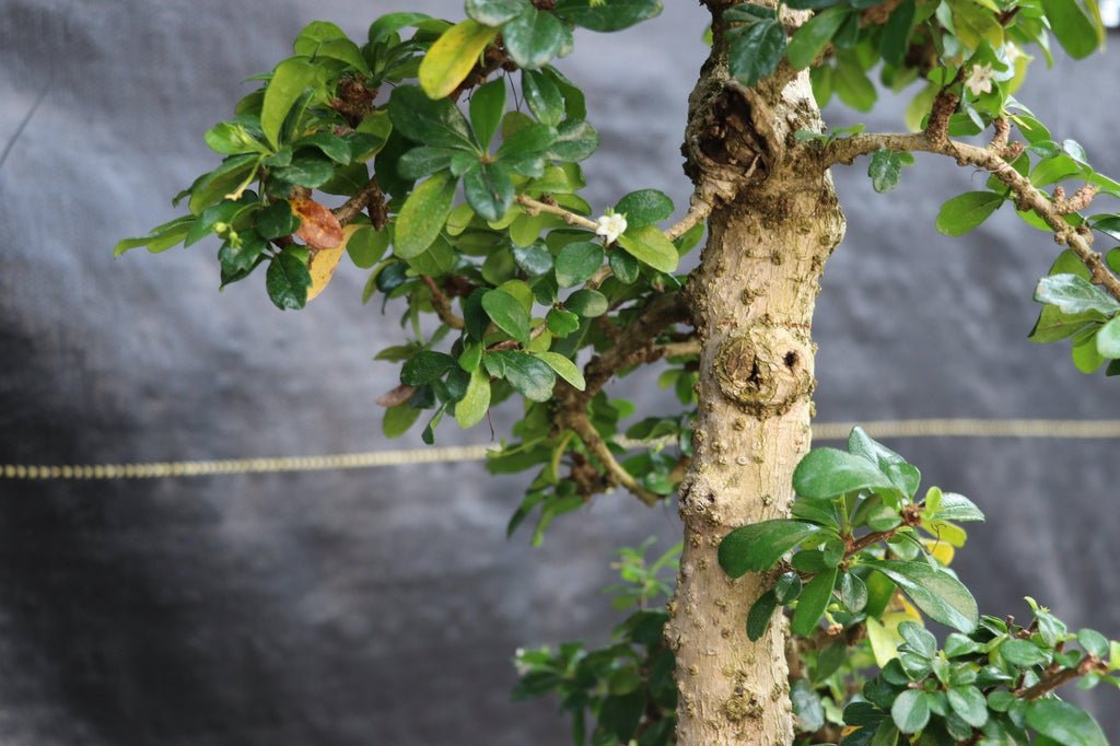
(1) Check the length of the green leaf seen at <932, 592>. Measure in millimetres.
Solution: 40
(2) Tell me which of the green leaf seen at <932, 592> and the small branch seen at <605, 454> sits nearer to the lens.
Solution: green leaf
(3) Tell me the width of the small branch seen at <605, 454> in the real world. Measure in millimetres.
Solution: 6
(4) Camera distance of the yellow leaf seen at <454, 57>? Measure in millimetres.
Solution: 488
